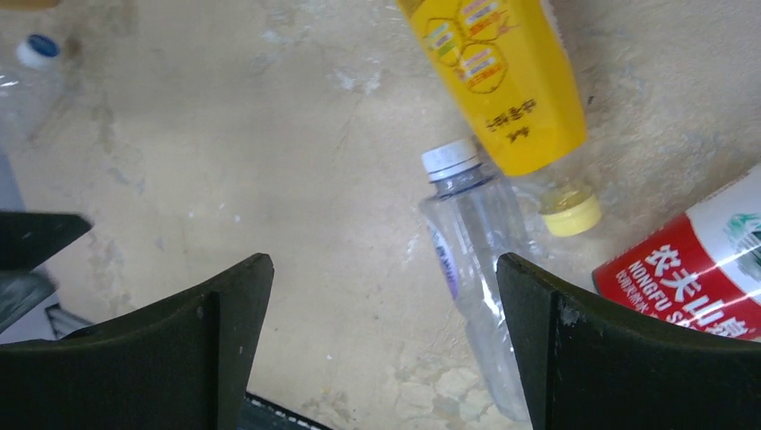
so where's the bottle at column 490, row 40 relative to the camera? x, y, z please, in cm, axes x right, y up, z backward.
4.6, 8.1, -17.4
